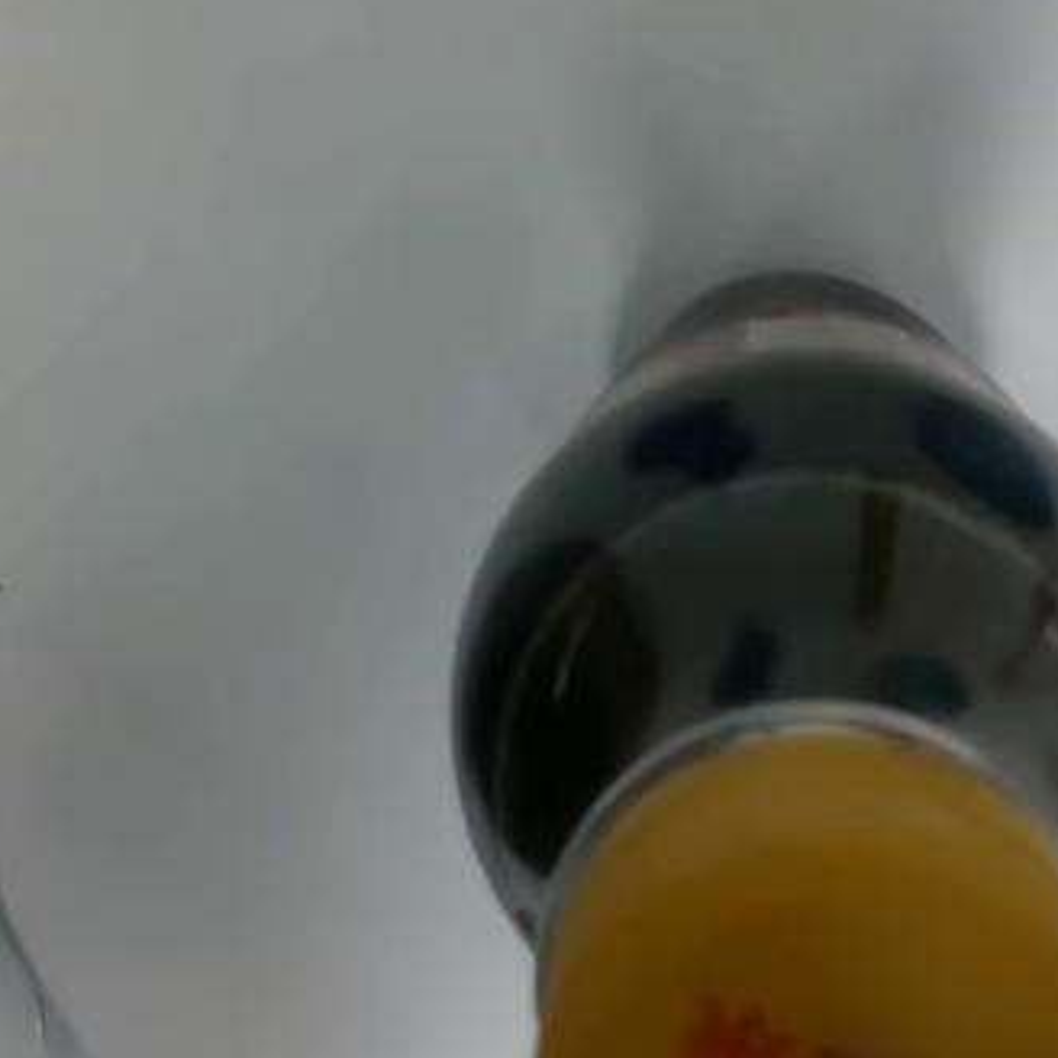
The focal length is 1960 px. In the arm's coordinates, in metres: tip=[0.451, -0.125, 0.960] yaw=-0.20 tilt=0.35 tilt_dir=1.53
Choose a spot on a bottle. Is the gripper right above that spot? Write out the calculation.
Bottle: at (827, 588)
Going straight down, the gripper lands at: (663, 884)
Error right in the picture: about 0.012 m
Error up in the picture: about 0.015 m
Picture right, in the arm's axes = (cos(yaw), sin(yaw)) = (cos(-0.20), sin(-0.20)) = (0.980, -0.199)
Picture up, in the arm's axes = (-sin(yaw), cos(yaw)) = (0.199, 0.980)
Move = error right * picture right + error up * picture up = 0.012 * (0.980, -0.199) + 0.015 * (0.199, 0.980) = (0.015, 0.012) m
Target = tip + move = (0.451, -0.125) + (0.015, 0.012) = (0.466, -0.113) m
Distance to move = sqrt(0.015^2 + 0.012^2) = 0.019 m
Lined up (within 0.02 m)? 0.019 < 0.02, so yes
